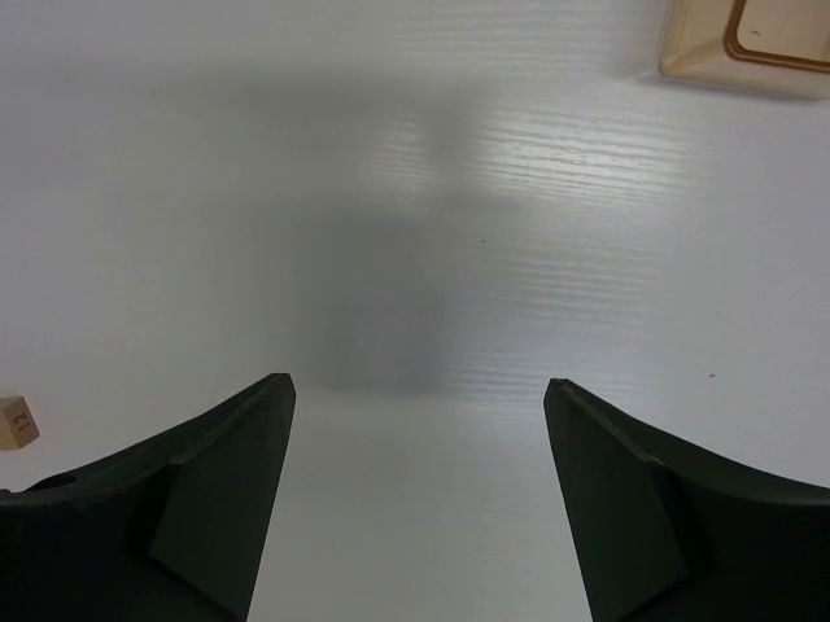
Input: Give the lateral move that would center the gripper on the wood block at pixel (18, 428). In cm, please. Roughly is fine.
Output: left: 21
Input: Camera distance of the wood block at pixel (18, 428) in cm? Roughly is fine. Just the number.
Output: 27
